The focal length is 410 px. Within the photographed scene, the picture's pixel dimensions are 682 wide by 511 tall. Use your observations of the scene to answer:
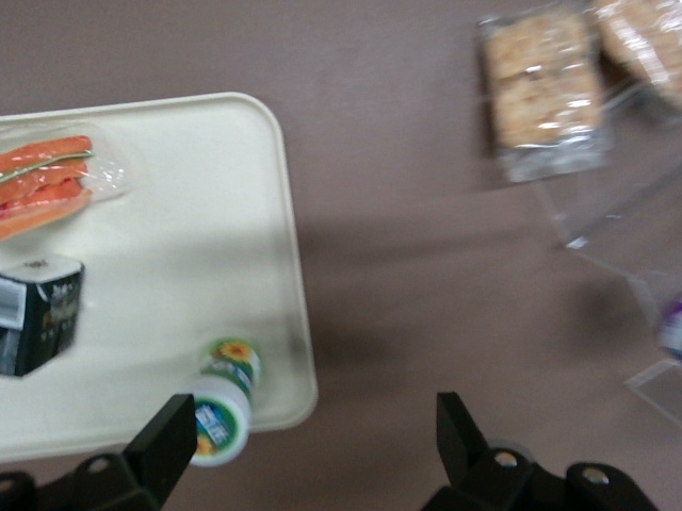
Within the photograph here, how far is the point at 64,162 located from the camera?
276mm

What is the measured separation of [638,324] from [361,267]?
244 mm

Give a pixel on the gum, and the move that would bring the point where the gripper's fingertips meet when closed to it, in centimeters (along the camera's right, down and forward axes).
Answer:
(222, 410), offset (-6.8, 4.4, 10.3)

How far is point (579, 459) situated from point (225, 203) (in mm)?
388

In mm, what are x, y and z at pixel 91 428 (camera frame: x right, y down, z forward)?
(-215, 146, 344)

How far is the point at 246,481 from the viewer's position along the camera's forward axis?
365 mm

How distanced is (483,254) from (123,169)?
0.925 ft

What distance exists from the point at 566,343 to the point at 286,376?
0.787 feet

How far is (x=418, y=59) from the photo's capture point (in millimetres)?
293

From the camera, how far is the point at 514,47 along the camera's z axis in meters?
0.269

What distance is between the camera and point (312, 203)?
313mm

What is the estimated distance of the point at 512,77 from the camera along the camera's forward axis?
0.269 m

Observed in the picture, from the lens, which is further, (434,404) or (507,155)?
(434,404)

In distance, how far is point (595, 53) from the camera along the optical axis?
28.9cm

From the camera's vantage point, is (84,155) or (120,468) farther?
(84,155)

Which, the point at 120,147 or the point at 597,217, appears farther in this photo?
the point at 597,217

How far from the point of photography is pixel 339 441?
0.360 m

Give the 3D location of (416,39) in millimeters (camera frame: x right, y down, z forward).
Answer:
(50, -154, 290)
